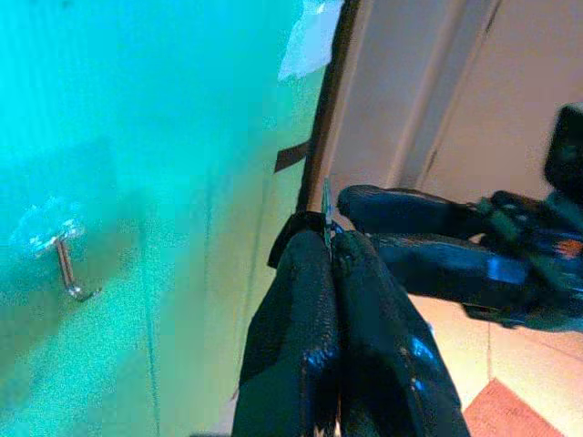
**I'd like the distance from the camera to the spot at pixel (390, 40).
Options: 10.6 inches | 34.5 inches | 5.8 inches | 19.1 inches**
34.5 inches

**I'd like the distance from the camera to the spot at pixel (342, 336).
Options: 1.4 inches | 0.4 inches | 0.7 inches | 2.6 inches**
2.6 inches

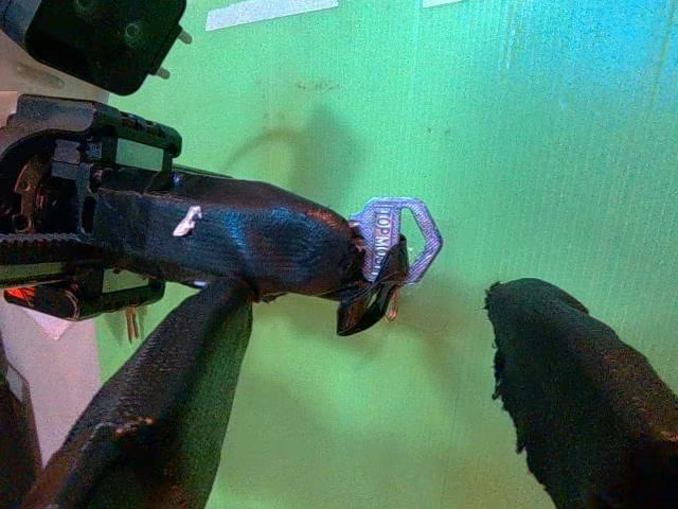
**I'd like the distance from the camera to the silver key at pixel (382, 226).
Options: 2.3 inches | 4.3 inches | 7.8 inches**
4.3 inches

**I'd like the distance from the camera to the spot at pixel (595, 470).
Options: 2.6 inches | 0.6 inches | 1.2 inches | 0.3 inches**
2.6 inches

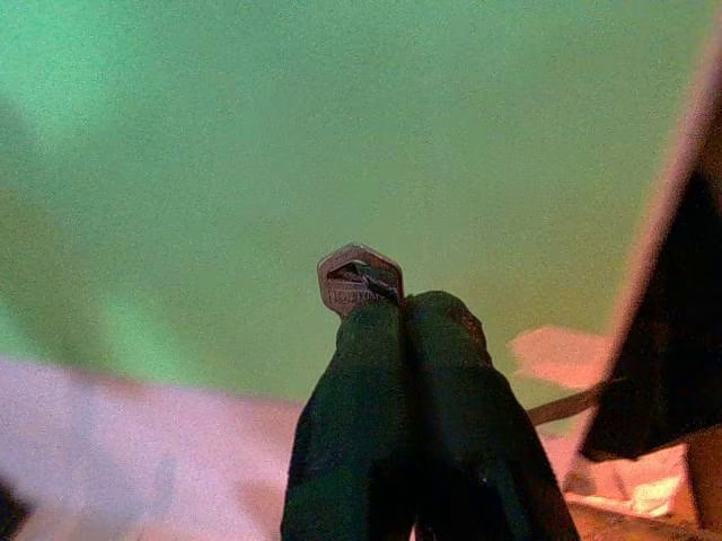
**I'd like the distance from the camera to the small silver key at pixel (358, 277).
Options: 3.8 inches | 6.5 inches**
3.8 inches

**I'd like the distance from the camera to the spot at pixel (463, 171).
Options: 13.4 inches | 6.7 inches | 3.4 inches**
6.7 inches

